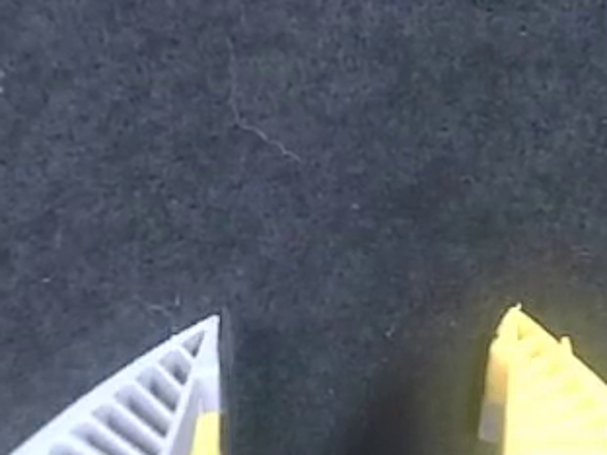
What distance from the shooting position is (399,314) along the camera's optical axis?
152 mm

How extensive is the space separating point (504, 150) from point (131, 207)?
66 mm

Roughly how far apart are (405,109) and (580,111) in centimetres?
3.5

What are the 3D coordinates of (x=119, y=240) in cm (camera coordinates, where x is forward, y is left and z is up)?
(13.9, 2.9, -0.2)

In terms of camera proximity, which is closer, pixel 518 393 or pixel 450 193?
pixel 518 393

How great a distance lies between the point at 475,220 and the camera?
15.5 cm

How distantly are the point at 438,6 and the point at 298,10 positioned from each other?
0.025 m

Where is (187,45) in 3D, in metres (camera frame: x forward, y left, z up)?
(0.141, 0.018, 0.029)

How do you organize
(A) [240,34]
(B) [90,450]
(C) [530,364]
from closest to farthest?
(B) [90,450]
(C) [530,364]
(A) [240,34]

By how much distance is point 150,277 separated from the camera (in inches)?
5.53

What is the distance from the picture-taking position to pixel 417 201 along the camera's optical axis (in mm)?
152

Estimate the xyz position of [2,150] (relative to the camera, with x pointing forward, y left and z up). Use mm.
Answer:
(134, 45, 11)

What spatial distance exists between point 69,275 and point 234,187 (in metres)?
0.029

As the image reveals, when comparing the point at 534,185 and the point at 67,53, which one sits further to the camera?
the point at 534,185

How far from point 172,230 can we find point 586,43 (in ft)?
0.271

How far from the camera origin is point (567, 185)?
0.524 feet

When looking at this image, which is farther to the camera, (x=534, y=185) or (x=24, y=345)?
(x=534, y=185)

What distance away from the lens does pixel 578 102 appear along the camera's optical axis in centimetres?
16.0

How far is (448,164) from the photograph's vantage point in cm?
15.3

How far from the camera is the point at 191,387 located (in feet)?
0.364

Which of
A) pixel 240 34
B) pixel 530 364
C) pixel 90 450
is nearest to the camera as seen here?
pixel 90 450

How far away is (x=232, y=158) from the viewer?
5.64 inches

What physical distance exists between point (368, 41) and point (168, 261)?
5.0 centimetres
